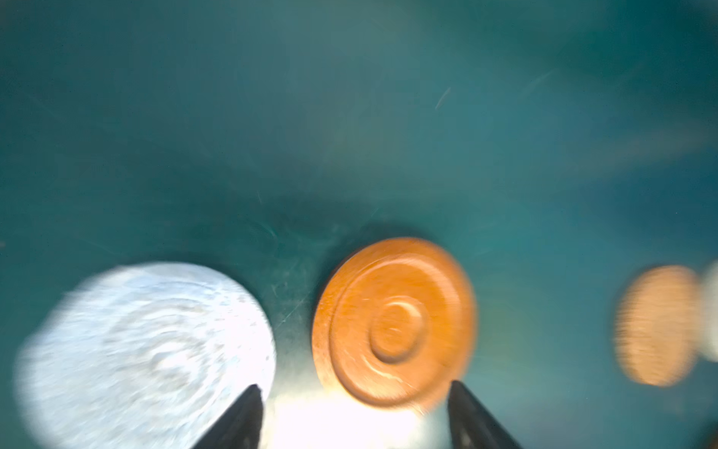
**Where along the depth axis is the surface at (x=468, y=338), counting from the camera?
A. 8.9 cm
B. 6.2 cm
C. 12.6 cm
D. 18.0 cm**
D. 18.0 cm

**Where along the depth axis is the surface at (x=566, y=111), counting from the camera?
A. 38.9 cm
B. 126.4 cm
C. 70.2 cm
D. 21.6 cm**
D. 21.6 cm

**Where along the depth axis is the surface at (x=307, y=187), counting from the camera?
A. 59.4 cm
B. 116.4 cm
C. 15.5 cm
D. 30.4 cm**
C. 15.5 cm

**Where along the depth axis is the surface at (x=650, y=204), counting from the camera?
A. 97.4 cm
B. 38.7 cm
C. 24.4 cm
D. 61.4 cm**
C. 24.4 cm

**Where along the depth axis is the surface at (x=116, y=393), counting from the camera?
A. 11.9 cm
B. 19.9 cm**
A. 11.9 cm

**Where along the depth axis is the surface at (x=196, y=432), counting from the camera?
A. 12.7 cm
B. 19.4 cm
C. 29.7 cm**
A. 12.7 cm

